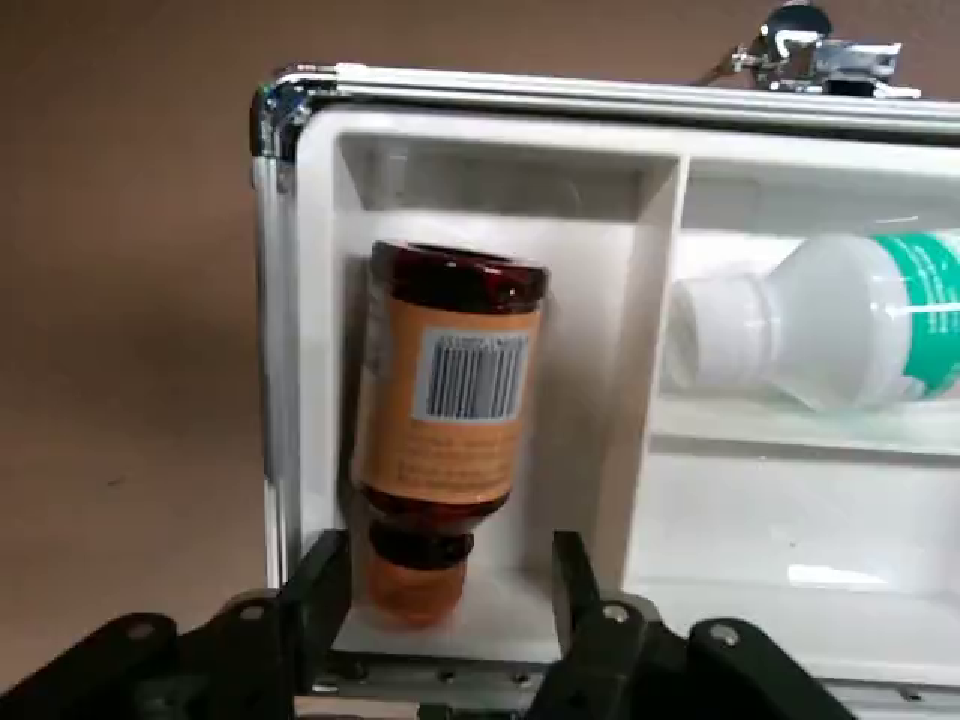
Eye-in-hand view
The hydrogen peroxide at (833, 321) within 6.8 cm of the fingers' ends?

No.

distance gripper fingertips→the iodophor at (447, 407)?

1.9 in.

